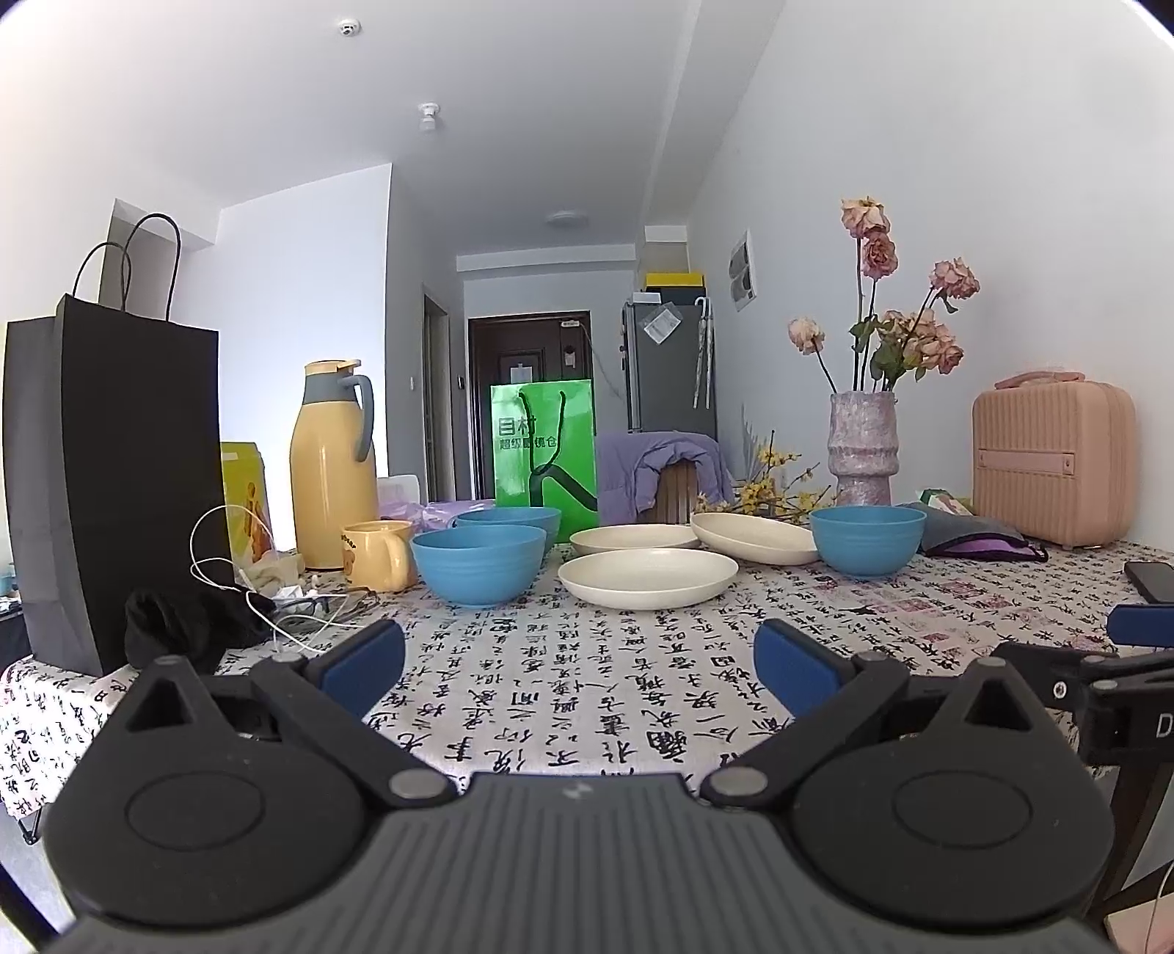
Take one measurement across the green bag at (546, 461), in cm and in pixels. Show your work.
Real size ≈ 16.3 cm
Opposite edges: (494, 464), (594, 459)
Size in the image = √((594 − 494)² + (464 − 459)²) = 100 px
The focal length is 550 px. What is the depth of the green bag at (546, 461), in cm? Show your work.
Distance from the camera = focal length × real size / size in the image = 550 × 16.3 / 100 = 89.7 cm
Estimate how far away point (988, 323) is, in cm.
85.1
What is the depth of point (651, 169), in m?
3.090
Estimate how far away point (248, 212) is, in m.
2.789
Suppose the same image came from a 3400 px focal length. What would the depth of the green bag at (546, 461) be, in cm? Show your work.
Distance from the camera = focal length × real size / size in the image = 3400 × 16.3 / 100 = 554.2 cm
